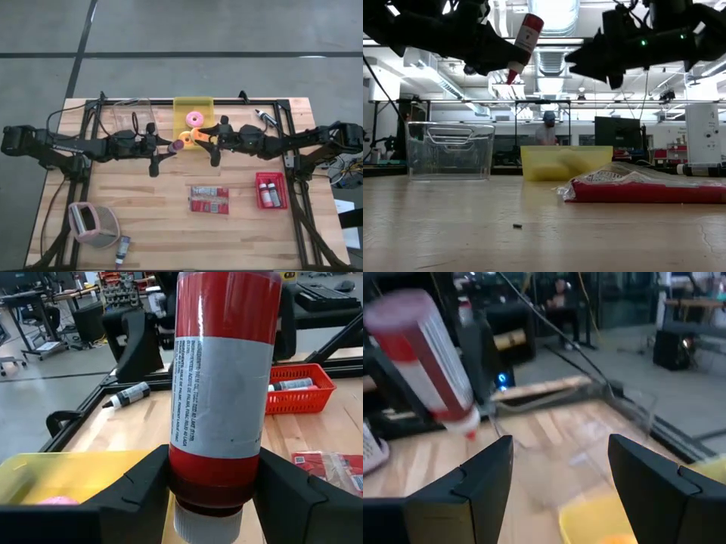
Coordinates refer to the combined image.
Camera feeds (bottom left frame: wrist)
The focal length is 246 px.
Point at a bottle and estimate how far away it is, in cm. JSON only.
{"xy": [225, 385], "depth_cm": 7.3}
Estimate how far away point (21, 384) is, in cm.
334.8
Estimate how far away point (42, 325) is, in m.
4.73
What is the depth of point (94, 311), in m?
4.33
